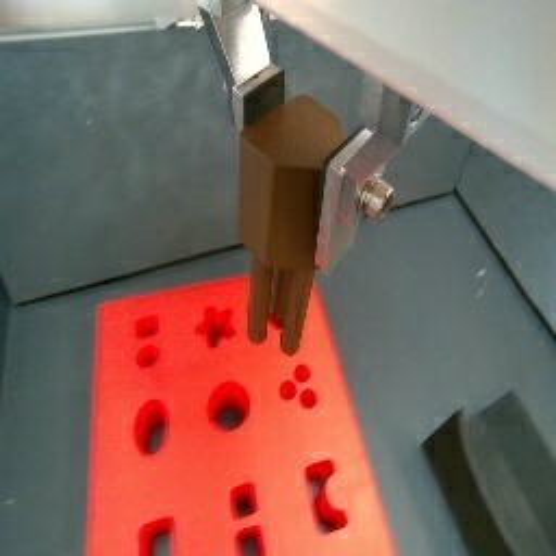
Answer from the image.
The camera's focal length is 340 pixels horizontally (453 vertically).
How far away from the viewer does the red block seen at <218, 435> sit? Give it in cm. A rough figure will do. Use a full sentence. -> From where the picture was taken, the red block seen at <218, 435> is about 30 centimeters away.
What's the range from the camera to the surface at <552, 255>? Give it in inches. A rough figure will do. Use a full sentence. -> The estimated depth of the surface at <552, 255> from the camera is 17 inches.
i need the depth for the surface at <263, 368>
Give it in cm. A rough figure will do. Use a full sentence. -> The camera sees the surface at <263, 368> at a depth of 33 centimeters.
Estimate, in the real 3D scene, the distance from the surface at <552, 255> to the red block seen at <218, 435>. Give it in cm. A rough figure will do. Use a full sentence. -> Taking depth into account, the surface at <552, 255> and the red block seen at <218, 435> are 45 centimeters apart.
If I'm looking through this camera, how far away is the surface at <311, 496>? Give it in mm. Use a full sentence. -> From the viewpoint of this photo, the surface at <311, 496> is 312 millimeters away.
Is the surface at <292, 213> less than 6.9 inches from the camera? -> Yep.
